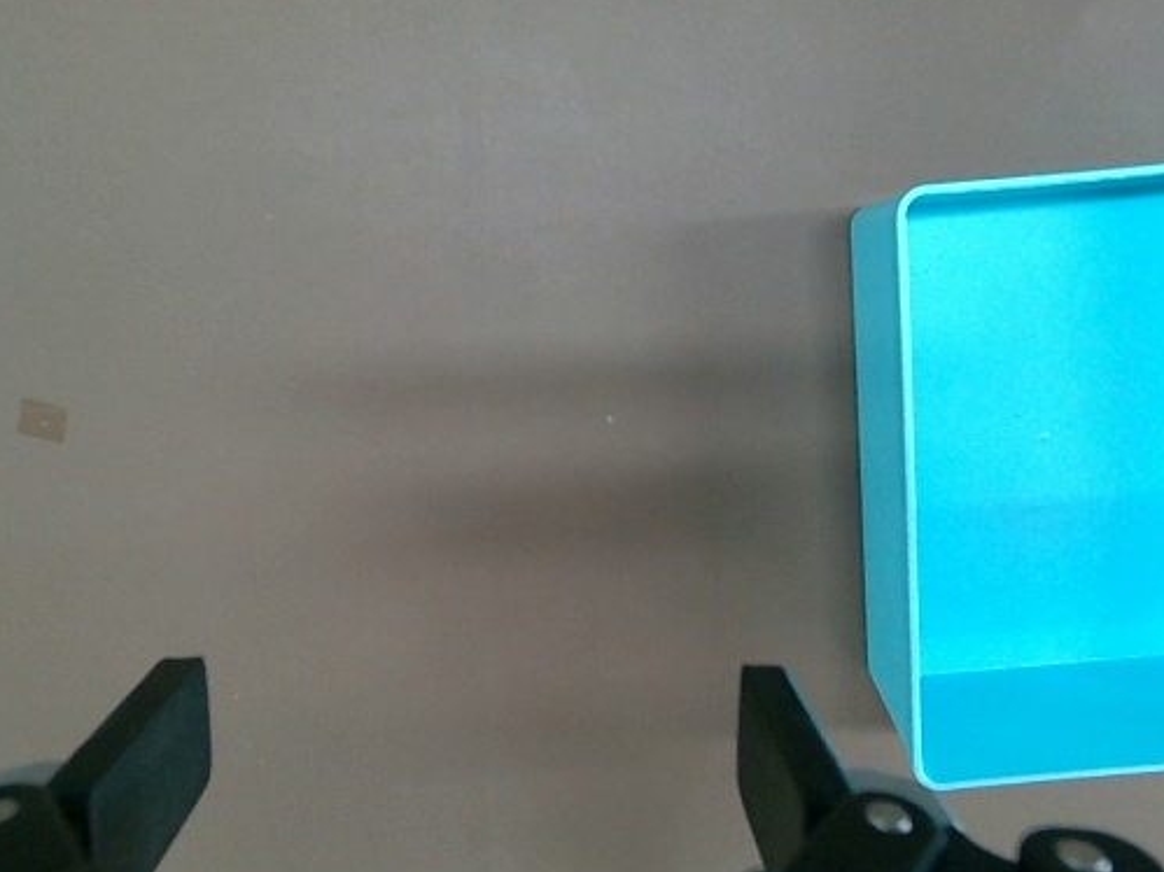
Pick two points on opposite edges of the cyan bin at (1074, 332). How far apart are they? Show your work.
True span ≈ 33.4 cm
Edge pixels: (1065, 174), (1089, 775)
Span in pixels = sqrt((1089 - 1065)^2 + (775 - 174)^2) = 601 px
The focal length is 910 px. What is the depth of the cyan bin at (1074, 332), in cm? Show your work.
Distance = focal length * true span / span in pixels = 910 * 33.4 / 601 = 50.6 cm
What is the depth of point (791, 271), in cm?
54.1
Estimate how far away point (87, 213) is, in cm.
54.1
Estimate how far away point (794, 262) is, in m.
0.540
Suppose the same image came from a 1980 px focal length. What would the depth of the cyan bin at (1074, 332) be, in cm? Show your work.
Distance = focal length * true span / span in pixels = 1980 * 33.4 / 601 = 110.0 cm
